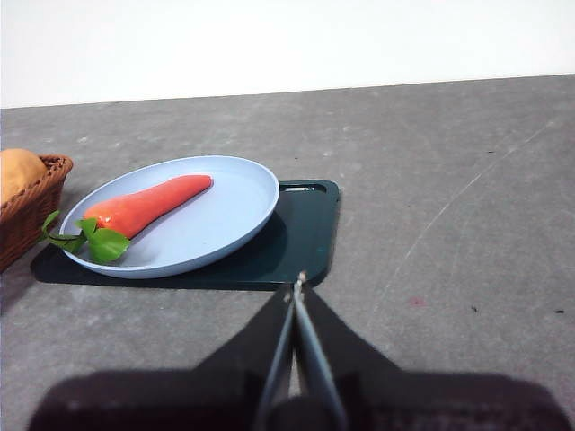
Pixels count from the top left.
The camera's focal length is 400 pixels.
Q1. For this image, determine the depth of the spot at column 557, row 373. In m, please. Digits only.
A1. 0.232

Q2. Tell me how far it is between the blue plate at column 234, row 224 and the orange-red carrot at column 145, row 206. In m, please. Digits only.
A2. 0.084

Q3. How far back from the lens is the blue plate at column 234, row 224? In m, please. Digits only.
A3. 0.377

